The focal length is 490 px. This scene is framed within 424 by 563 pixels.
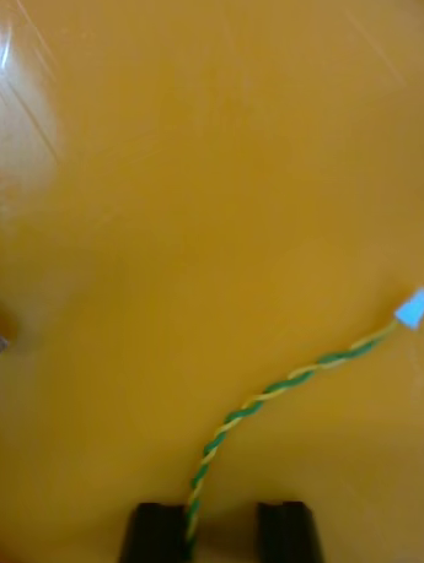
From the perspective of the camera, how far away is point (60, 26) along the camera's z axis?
0.069 m

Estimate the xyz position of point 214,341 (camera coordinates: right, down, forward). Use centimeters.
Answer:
(0.0, 1.1, 8.5)

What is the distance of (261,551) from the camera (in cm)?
9.0

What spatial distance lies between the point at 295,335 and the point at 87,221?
40 millimetres

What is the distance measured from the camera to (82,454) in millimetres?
94

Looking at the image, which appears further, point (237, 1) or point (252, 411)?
point (252, 411)

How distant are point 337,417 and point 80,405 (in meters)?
0.048

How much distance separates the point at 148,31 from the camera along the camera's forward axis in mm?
69

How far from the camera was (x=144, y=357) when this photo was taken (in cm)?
8.7

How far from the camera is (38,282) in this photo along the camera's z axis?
0.082 meters

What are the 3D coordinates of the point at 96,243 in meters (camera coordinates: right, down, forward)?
(-0.019, -0.006, 0.080)

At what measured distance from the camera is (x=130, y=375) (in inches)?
3.46

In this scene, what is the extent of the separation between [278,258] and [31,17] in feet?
0.166

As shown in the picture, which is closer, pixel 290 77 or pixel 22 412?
pixel 290 77

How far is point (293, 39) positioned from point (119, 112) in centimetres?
2.7

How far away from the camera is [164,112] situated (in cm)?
7.2

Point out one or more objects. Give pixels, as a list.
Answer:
- green-yellow twisted cable [296, 378]

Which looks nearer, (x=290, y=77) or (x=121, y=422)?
(x=290, y=77)
